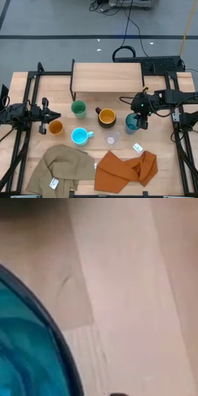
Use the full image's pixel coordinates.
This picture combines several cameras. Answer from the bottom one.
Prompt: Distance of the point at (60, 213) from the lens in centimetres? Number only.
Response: 25

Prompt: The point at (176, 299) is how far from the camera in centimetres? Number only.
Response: 25

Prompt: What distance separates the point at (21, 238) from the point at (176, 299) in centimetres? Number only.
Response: 9

